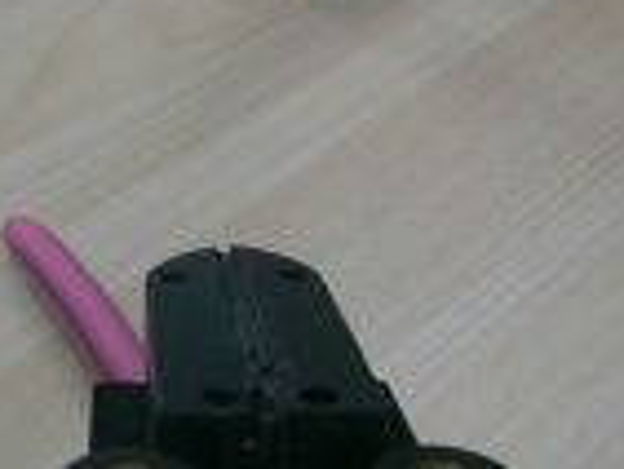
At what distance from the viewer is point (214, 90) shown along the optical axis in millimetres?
224

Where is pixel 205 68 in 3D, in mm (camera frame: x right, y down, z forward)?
(-26, -39, 229)

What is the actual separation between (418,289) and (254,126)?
5.6cm

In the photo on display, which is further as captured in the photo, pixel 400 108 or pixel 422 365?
pixel 400 108

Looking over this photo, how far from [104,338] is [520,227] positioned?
0.283 feet

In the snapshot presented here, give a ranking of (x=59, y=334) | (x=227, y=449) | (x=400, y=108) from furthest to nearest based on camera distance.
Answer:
(x=400, y=108), (x=59, y=334), (x=227, y=449)

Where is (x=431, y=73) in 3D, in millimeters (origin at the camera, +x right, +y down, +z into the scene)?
(26, -37, 231)

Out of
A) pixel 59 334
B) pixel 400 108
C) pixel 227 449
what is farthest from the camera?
pixel 400 108

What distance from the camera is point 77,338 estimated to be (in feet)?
0.582

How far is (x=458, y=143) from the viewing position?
0.216 metres

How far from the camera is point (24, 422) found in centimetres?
16.5

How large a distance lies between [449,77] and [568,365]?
0.257 ft

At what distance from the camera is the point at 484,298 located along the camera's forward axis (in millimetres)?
189

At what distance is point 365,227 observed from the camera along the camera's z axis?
199 millimetres

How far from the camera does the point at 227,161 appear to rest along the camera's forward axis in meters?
0.209

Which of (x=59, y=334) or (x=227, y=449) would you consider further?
(x=59, y=334)

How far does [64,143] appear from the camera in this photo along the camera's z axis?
0.211m

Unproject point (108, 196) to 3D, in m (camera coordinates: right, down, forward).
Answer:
(-0.044, -0.008, 0.201)

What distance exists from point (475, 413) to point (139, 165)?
3.45 inches

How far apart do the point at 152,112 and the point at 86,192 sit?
0.092 feet

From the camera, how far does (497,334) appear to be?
0.601 ft

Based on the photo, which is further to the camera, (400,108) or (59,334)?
(400,108)
